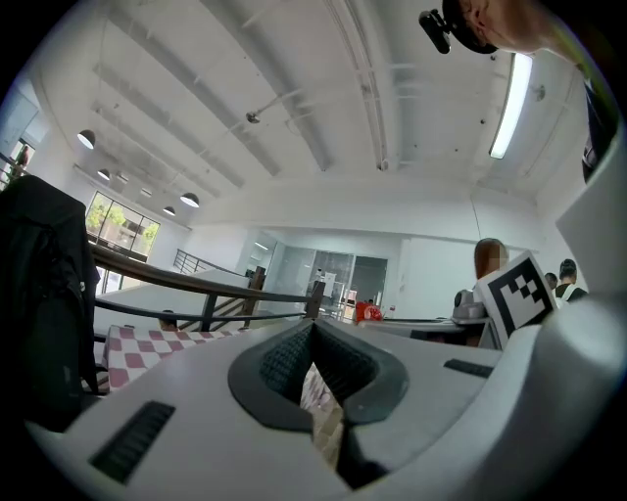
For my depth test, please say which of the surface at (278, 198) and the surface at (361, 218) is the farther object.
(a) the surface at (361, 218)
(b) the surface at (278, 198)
b
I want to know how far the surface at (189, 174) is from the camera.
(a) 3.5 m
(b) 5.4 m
a
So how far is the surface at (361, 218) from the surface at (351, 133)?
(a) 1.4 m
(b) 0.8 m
a
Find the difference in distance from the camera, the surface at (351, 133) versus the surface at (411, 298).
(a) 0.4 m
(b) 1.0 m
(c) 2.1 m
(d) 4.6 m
a
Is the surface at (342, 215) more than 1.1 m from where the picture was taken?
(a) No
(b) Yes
b
